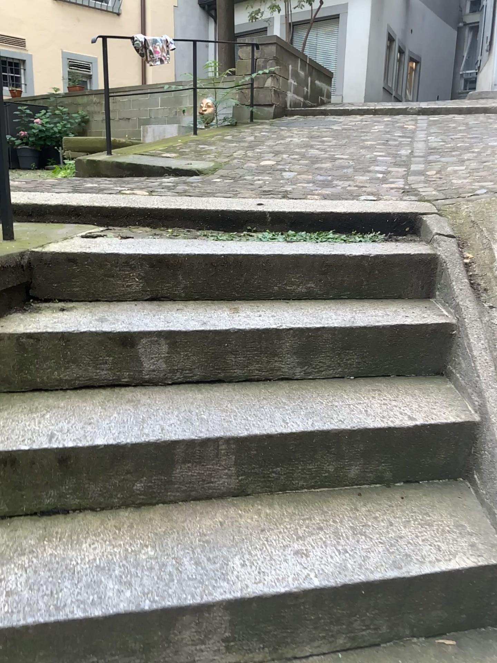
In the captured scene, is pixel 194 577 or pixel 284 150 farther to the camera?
pixel 284 150

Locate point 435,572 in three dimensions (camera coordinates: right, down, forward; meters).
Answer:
(0.40, 0.53, 1.19)

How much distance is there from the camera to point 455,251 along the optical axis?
2104 millimetres

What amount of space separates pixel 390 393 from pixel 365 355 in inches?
6.6

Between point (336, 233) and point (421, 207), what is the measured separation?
622mm

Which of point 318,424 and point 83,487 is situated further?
point 318,424

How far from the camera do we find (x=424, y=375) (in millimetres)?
1767

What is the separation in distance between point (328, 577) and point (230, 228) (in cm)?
160

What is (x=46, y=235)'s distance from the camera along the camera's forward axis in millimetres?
2148

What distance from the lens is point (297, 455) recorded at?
142 centimetres

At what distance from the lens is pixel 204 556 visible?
46.5 inches

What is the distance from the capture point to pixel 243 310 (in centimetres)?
179

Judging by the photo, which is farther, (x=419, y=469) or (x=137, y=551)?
(x=419, y=469)

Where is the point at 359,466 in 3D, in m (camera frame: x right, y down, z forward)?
(0.30, 0.38, 1.47)

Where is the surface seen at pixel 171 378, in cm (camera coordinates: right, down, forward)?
(-23, 16, 164)

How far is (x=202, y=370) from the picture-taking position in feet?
5.43

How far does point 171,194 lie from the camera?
2.75 meters

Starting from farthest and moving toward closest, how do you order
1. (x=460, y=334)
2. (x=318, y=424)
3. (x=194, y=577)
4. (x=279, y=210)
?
(x=279, y=210), (x=460, y=334), (x=318, y=424), (x=194, y=577)

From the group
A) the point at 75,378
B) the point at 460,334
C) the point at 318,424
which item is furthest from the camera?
the point at 460,334

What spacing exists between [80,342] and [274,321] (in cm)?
58

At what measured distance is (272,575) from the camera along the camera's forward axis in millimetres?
1139

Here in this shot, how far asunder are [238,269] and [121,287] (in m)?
0.40

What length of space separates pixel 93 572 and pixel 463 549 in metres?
0.81
